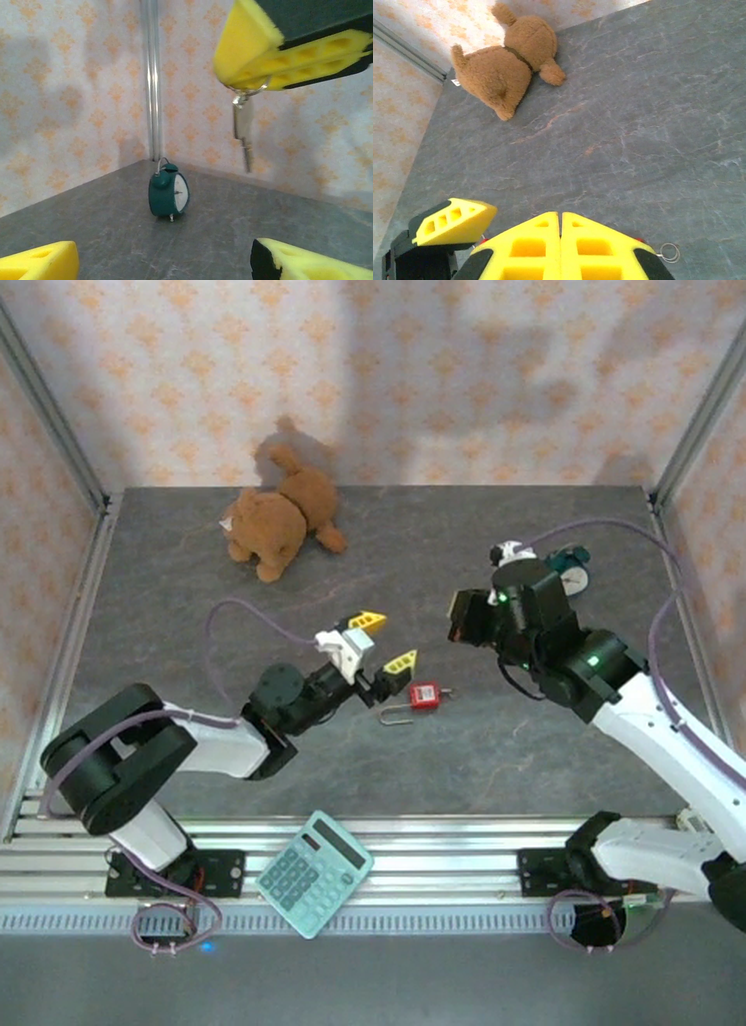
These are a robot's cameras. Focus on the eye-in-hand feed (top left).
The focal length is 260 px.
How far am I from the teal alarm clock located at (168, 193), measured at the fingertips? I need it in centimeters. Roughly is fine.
Distance is 38 cm.
